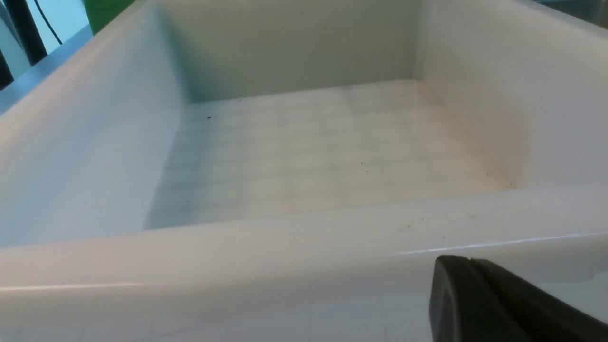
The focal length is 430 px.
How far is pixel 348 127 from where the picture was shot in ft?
1.65

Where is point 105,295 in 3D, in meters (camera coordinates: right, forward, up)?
(-0.064, 0.138, -0.038)

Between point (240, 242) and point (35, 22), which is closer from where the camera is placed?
point (240, 242)

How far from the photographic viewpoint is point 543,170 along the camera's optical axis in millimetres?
340

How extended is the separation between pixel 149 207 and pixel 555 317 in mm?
369

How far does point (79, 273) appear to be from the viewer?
14.2cm

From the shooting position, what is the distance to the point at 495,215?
0.489 ft

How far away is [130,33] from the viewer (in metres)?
0.42

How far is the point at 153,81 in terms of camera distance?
1.530ft

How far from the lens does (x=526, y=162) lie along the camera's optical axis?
363 millimetres

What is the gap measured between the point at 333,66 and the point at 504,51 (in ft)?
0.82

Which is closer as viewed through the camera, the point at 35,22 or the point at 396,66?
the point at 396,66

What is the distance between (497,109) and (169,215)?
0.32 metres

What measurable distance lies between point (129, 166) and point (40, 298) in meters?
0.24

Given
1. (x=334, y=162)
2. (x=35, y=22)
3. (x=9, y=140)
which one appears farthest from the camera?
(x=35, y=22)

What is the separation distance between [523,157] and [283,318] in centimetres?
29.8

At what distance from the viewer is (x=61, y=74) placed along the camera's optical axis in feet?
1.00

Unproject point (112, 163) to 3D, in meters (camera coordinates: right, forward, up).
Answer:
(-0.152, 0.338, 0.010)

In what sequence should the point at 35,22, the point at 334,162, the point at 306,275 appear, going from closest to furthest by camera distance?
1. the point at 306,275
2. the point at 334,162
3. the point at 35,22

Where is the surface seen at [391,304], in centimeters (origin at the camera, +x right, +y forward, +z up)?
(2.9, 14.7, -4.4)

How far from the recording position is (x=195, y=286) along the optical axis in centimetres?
13.8

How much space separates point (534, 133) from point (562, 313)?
30.1 cm

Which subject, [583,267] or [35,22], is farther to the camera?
[35,22]
